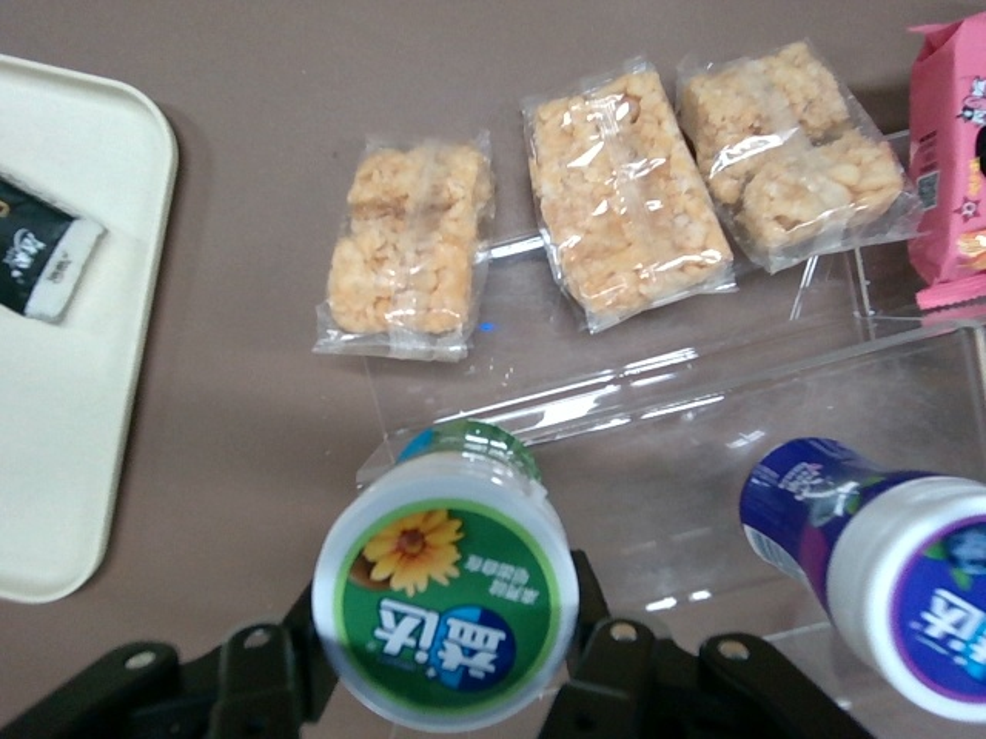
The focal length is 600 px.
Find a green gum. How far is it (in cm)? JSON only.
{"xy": [447, 591], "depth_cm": 11.9}
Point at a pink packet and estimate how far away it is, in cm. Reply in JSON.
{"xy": [948, 153], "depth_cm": 23.5}
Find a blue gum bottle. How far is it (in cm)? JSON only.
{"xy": [878, 579], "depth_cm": 13.7}
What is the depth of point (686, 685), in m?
0.098
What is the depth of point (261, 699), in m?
0.084
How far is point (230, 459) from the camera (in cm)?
30.6
